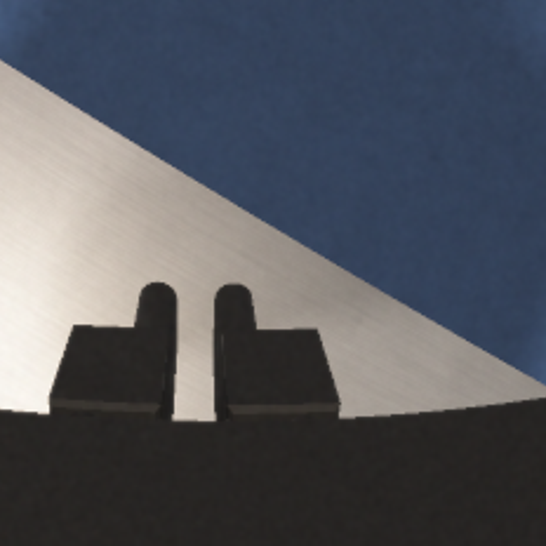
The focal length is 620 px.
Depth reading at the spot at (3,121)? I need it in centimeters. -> 14.7cm
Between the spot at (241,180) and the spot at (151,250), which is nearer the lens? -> the spot at (151,250)
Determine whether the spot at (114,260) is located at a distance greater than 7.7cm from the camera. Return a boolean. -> true
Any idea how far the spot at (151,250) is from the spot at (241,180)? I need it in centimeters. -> 81.9cm
